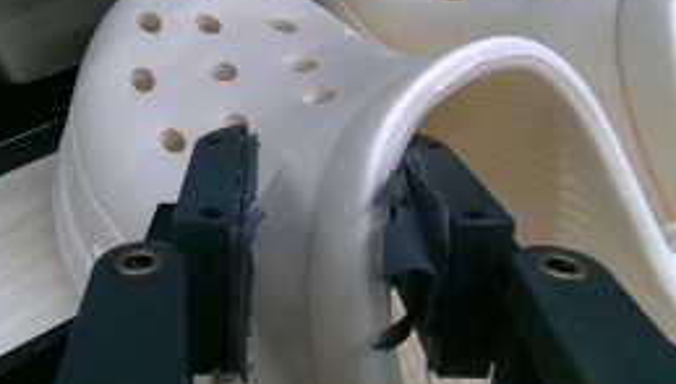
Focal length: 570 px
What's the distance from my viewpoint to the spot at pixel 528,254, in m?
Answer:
0.075
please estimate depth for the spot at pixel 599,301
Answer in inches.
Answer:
2.7
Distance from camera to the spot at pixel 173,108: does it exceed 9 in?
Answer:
no
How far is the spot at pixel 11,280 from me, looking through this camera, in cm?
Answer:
17.3
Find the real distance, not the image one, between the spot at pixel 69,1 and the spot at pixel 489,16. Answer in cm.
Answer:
20.4
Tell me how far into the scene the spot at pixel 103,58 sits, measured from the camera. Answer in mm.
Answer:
150
